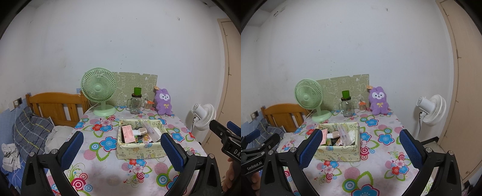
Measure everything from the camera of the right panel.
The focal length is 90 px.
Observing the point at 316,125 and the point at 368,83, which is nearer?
the point at 316,125

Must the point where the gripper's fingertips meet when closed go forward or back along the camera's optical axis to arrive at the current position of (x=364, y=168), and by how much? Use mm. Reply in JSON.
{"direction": "forward", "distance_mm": 154}

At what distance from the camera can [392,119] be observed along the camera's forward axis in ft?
1.893

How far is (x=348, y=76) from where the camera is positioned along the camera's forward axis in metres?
0.713

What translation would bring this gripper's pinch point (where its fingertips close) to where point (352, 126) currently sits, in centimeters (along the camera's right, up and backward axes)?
(-4.1, -6.9, -29.0)

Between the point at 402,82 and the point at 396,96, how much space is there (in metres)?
0.137

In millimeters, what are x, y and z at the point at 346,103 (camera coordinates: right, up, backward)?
(-103, -3, -642)

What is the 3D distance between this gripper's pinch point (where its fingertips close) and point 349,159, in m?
0.252

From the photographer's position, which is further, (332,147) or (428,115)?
(428,115)

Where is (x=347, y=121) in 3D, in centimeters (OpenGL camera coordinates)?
(-8.9, -12.3, -61.5)

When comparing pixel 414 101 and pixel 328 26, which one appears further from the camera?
pixel 414 101

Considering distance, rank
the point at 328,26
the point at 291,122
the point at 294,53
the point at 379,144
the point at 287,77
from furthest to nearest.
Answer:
the point at 291,122, the point at 287,77, the point at 294,53, the point at 328,26, the point at 379,144

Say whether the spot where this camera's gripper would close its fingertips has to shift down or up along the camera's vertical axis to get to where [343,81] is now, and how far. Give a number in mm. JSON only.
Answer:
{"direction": "up", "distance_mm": 217}

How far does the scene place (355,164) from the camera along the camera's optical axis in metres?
0.302

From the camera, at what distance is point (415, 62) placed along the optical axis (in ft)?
2.194

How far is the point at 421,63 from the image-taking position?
0.669 m

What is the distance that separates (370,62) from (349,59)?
165mm

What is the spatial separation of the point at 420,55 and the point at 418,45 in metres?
0.105

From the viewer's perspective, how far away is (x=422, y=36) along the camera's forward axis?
22.25 inches

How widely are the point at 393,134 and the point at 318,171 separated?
0.396 m

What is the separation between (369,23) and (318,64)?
54.5 centimetres

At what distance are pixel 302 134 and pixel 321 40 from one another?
73.0 cm

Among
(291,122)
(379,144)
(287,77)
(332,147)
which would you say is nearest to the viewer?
(332,147)

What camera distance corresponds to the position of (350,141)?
0.352 m

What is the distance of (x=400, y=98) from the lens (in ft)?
2.573

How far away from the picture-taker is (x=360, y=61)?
2.206 ft

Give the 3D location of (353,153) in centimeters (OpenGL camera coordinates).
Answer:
(-2.7, -17.7, -29.2)
